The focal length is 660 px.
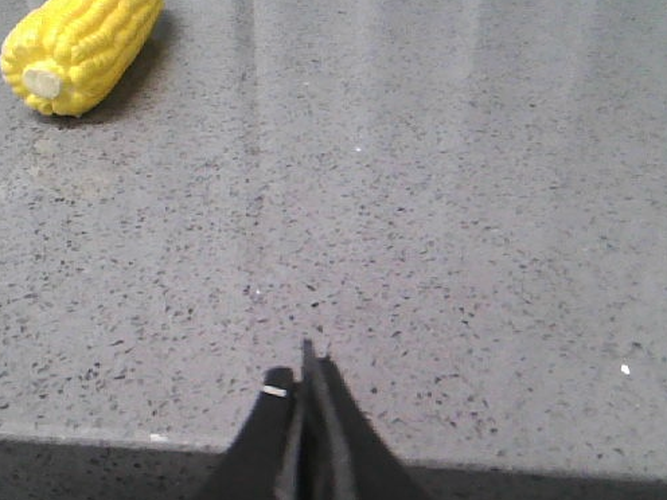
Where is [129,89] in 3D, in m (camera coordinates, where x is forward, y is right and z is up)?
(0.349, -0.109, 0.086)

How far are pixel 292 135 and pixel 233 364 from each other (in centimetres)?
14.7

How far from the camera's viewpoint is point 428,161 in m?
0.293

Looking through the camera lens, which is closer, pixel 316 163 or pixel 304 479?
pixel 304 479

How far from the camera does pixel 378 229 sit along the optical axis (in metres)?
0.250

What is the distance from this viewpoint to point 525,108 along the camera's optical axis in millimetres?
340

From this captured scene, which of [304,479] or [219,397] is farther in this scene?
[219,397]

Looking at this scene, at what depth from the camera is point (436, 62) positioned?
0.390 metres

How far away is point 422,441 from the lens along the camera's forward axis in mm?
174

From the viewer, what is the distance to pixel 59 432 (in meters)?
0.171

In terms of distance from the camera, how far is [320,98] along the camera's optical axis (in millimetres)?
345

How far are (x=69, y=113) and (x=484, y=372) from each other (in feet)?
0.748

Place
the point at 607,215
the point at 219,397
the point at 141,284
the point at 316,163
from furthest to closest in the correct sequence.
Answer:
the point at 316,163, the point at 607,215, the point at 141,284, the point at 219,397

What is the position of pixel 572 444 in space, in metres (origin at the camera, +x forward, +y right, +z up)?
(0.175, 0.061, -0.049)

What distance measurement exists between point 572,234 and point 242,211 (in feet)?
0.405

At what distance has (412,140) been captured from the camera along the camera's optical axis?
1.015 feet

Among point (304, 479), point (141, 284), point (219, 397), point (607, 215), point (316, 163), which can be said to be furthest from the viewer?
point (316, 163)

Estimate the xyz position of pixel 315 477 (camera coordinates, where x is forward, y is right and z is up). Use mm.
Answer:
(89, -2, -30)

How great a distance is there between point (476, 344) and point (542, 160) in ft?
0.409

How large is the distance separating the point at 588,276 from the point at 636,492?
0.080 m

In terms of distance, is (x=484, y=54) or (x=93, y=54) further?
(x=484, y=54)

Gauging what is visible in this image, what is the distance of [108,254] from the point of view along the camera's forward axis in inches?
9.10

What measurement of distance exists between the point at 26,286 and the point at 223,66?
0.675ft
